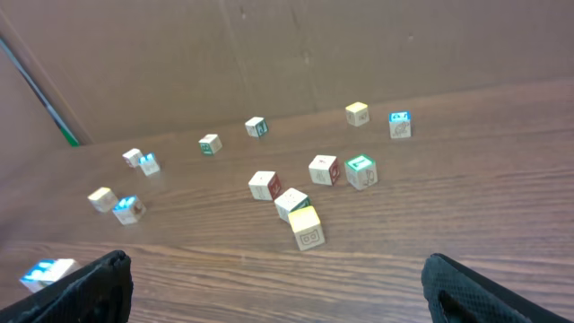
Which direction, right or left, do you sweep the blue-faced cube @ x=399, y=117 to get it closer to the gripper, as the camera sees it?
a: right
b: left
b
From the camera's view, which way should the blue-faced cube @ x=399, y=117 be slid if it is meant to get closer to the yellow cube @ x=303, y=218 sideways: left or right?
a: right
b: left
b
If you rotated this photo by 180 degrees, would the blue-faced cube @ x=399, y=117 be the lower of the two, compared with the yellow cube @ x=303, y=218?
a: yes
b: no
a
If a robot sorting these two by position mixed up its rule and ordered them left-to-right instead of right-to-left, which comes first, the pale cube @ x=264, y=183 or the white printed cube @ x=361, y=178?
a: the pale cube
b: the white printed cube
a
